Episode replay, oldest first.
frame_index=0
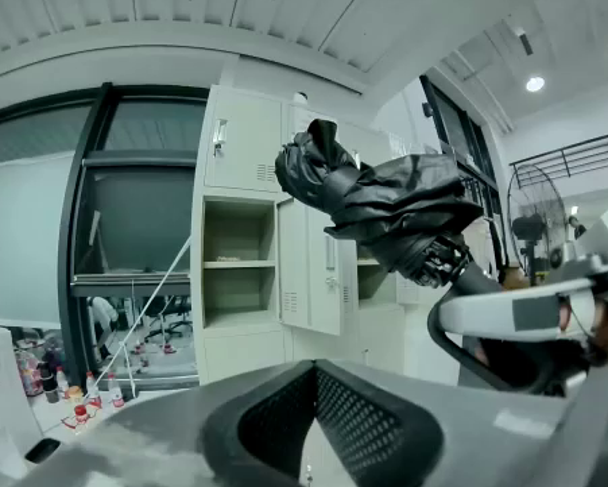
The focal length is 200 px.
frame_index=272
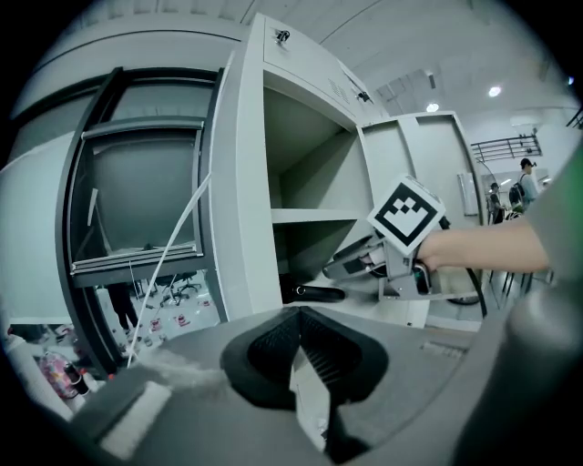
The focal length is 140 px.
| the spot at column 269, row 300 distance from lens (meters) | 0.120 |
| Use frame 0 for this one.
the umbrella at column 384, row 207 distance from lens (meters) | 0.142 |
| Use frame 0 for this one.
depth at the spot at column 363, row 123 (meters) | 1.545 |
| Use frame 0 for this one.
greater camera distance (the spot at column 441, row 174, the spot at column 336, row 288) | spot at column 336, row 288 |
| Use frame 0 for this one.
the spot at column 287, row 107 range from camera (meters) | 0.764 |
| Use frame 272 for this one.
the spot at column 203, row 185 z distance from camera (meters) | 0.426 |
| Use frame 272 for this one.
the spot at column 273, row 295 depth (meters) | 0.123 |
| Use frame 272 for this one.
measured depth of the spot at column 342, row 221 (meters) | 0.364 |
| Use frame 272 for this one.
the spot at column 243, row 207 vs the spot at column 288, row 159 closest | spot at column 243, row 207 |
